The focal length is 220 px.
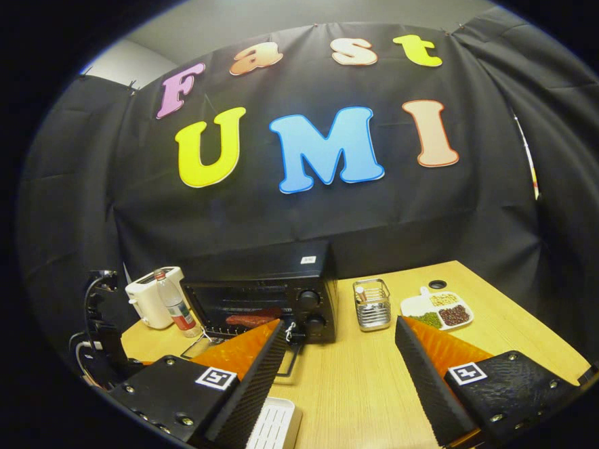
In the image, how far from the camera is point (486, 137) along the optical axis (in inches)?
20.17

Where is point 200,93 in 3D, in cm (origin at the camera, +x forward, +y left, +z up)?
(73.1, 47.7, 65.4)

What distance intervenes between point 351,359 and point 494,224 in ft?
2.331

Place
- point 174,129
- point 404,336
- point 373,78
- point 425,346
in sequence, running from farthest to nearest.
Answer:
1. point 174,129
2. point 373,78
3. point 404,336
4. point 425,346

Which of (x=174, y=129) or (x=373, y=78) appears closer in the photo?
(x=373, y=78)

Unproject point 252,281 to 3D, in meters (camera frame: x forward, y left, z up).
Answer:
(0.403, 0.094, -0.123)

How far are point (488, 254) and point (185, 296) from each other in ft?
3.189

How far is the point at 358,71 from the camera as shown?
1.971ft

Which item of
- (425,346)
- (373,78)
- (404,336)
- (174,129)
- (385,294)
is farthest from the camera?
(174,129)

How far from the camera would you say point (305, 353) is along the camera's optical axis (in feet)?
1.245

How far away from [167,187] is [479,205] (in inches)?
47.42

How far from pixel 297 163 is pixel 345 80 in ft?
1.327

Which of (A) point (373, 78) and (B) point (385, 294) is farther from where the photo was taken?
(A) point (373, 78)

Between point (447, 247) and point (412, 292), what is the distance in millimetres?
258

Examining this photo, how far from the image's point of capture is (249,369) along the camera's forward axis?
80mm

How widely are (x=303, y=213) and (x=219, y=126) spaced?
519 mm

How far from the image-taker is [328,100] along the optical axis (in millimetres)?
640

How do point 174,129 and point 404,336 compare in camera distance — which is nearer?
point 404,336

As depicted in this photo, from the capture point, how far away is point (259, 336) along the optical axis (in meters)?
0.121

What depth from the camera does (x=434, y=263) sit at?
2.079ft

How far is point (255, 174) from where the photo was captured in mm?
732

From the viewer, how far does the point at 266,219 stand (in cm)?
74.5

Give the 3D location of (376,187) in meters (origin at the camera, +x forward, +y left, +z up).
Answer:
(0.648, -0.239, 0.136)
